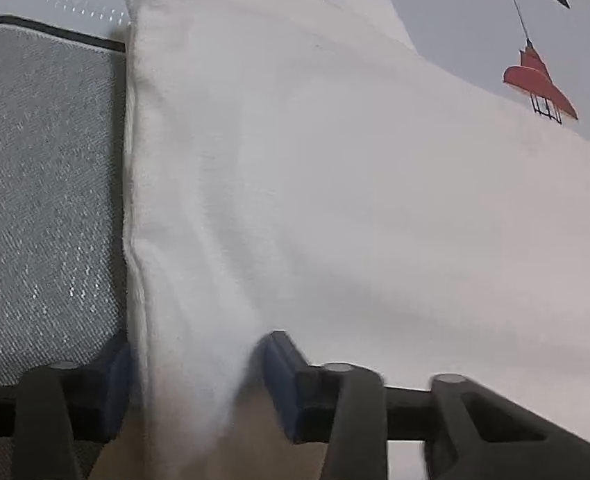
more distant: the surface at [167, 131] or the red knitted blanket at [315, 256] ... Not in view.
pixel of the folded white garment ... [357, 186]
